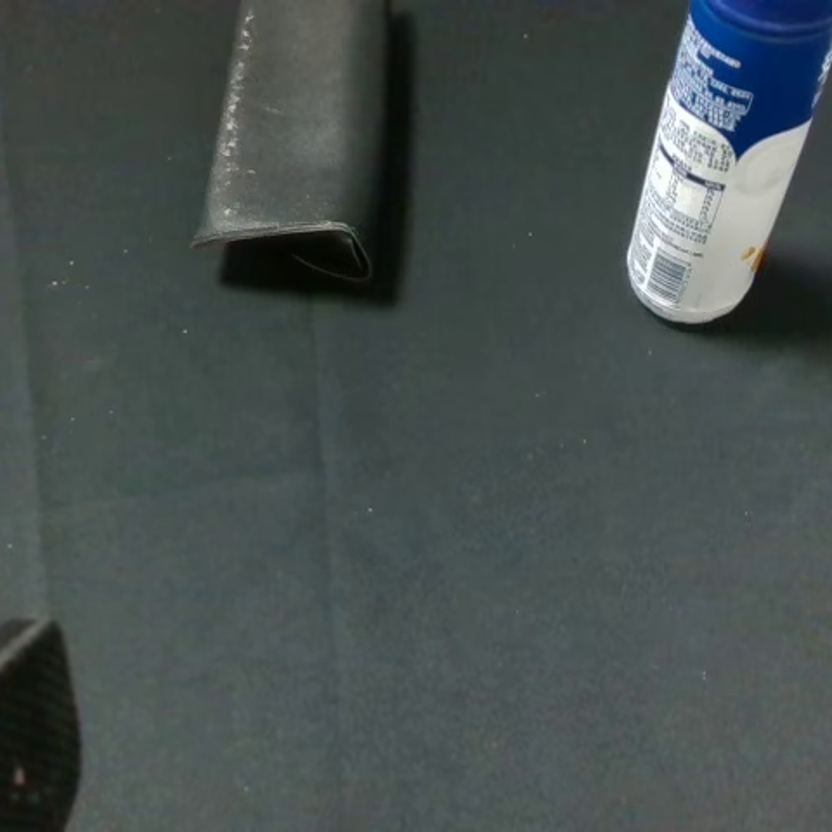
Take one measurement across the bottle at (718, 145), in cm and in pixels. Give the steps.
Real size ≈ 4.9 cm
Opposite edges: (657, 123), (792, 172)
Size in pixels = sqrt((792 - 657)^2 + (172 - 123)^2) = 144 px
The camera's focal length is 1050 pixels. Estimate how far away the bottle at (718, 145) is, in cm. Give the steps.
Depth = focal length * real size / size in pixels = 1050 * 4.9 / 144 = 35.7 cm
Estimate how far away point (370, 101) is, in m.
0.450
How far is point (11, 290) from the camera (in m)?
0.434
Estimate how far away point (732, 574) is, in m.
0.377
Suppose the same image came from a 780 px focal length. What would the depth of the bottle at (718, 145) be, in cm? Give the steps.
Depth = focal length * real size / size in pixels = 780 * 4.9 / 144 = 26.5 cm
